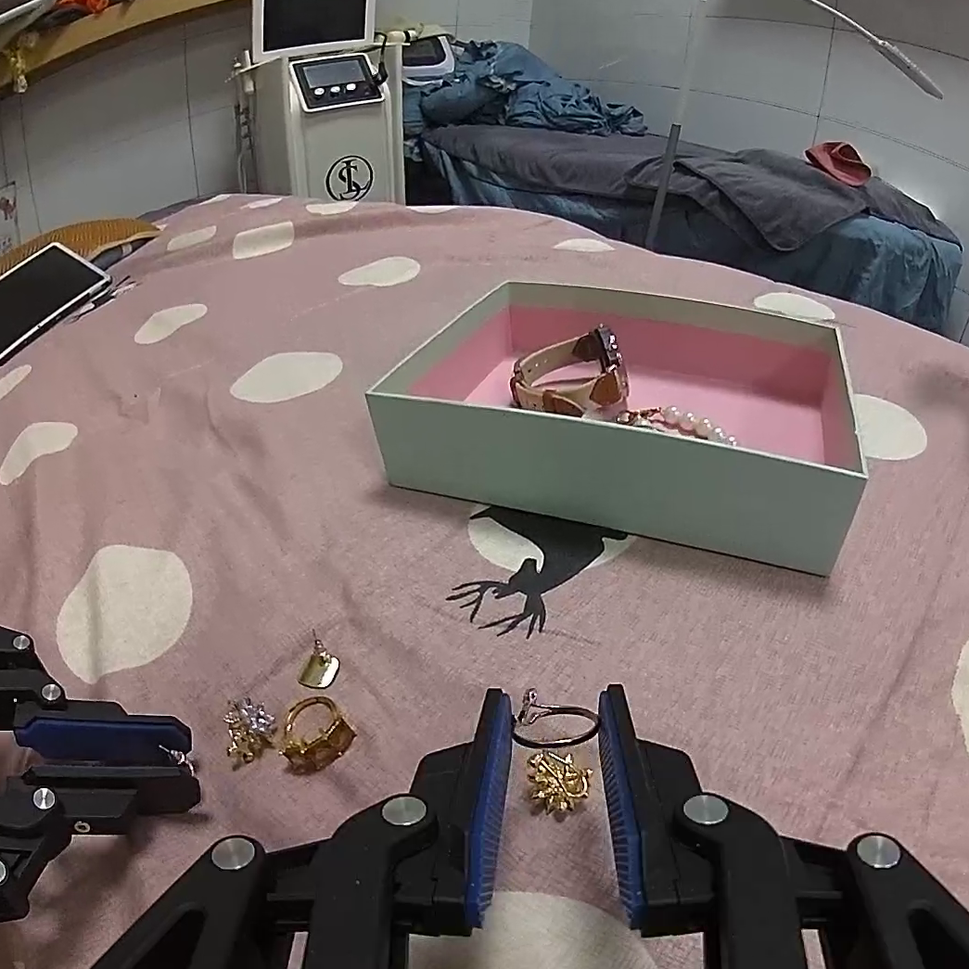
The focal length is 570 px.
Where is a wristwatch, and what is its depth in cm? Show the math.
Location: (597, 394)
Opposite edges: (512, 394), (623, 363)
Size in the image = √((623 − 512)² + (394 − 363)²) = 115 px
True size ≈ 5.9 cm
Distance = focal length × true size ÷ size in the image = 570 × 5.9 ÷ 115 = 29.2 cm
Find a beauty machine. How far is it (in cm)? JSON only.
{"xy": [329, 122], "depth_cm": 102.8}
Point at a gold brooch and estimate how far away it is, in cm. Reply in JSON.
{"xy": [561, 784], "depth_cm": 14.7}
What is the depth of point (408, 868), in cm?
7.0
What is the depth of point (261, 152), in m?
1.070
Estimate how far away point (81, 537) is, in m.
0.198
